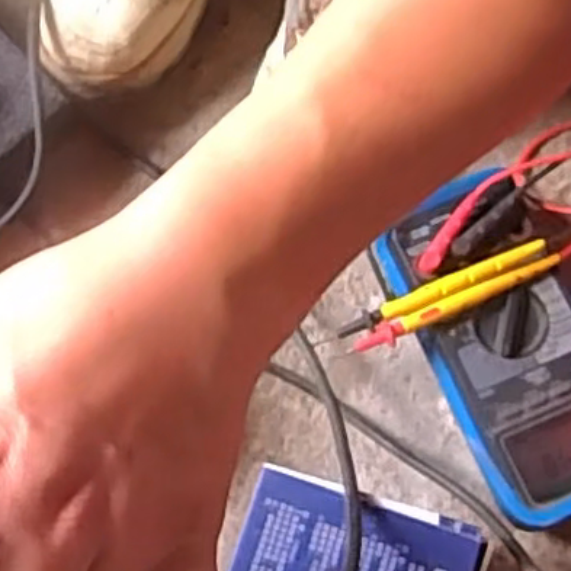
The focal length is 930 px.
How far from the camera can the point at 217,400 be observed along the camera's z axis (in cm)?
25.4

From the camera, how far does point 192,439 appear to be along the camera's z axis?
250 millimetres

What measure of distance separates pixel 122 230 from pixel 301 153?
0.176ft

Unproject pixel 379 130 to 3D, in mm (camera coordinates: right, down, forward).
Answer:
(26, -43, 258)

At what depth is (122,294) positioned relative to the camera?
0.800 feet

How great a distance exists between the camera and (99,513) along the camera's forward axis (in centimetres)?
23.4

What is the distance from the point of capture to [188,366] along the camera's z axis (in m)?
0.248

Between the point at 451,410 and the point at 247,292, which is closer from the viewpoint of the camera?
the point at 247,292

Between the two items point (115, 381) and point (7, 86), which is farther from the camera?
point (7, 86)

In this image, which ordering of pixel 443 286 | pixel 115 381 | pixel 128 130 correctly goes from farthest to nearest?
pixel 128 130
pixel 443 286
pixel 115 381

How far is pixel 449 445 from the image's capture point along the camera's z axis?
54.7 centimetres

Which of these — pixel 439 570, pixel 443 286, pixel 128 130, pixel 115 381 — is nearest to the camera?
pixel 115 381

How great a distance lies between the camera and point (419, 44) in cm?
26.4

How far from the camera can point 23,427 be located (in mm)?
230

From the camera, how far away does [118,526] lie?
236 mm

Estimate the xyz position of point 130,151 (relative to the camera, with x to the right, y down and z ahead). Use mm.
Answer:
(-100, -86, 597)

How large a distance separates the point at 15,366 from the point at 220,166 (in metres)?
0.077

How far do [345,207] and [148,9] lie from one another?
1.136 feet

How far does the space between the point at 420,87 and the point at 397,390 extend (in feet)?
1.046

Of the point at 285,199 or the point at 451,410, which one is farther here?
the point at 451,410

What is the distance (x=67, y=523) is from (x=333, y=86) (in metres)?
0.135

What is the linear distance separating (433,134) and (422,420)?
31.4cm

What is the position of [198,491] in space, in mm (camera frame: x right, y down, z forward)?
(-24, 57, 254)
